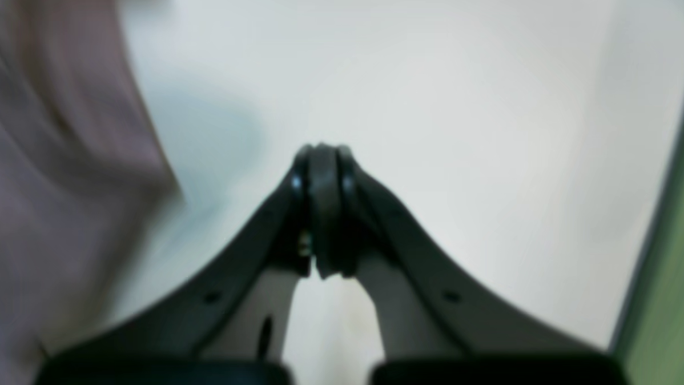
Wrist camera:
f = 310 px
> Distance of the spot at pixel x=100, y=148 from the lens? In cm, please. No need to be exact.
14 cm
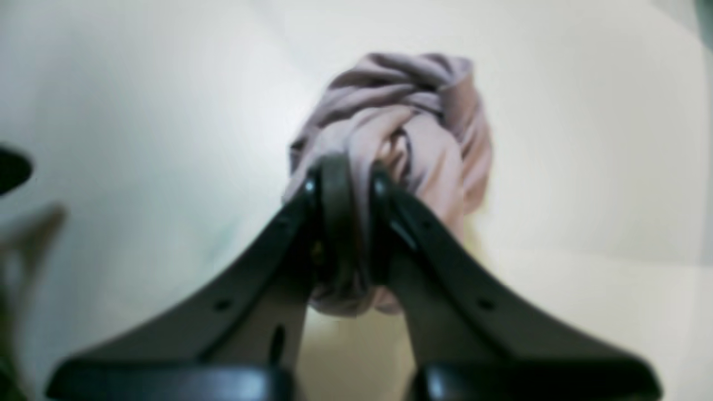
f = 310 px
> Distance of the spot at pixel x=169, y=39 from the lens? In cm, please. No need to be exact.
28 cm
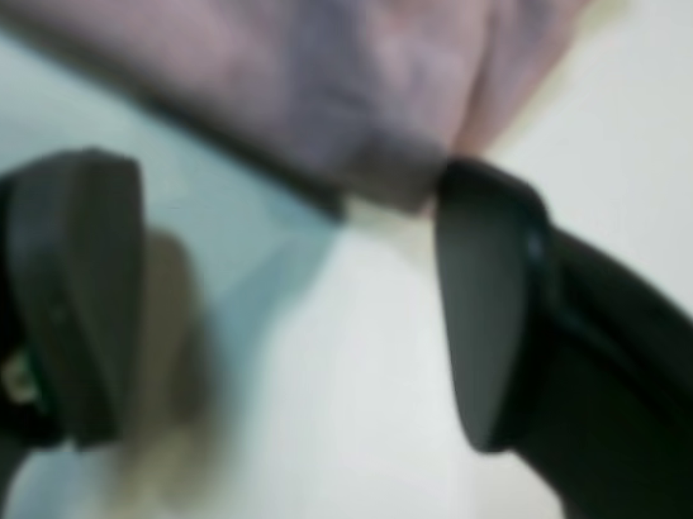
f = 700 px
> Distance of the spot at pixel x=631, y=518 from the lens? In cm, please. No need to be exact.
7 cm
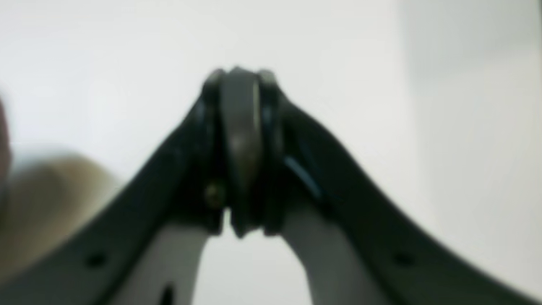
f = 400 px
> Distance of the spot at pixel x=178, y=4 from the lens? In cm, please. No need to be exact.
30 cm
